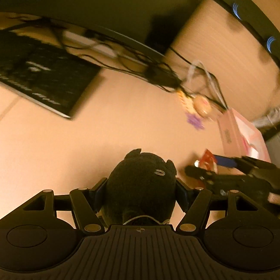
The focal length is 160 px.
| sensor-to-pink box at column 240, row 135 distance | 38 centimeters |
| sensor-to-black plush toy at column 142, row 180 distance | 11 centimeters |
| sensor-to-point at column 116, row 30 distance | 28 centimeters |
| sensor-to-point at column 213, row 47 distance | 39 centimeters |
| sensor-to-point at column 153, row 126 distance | 34 centimeters |
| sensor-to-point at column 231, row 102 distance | 51 centimeters |
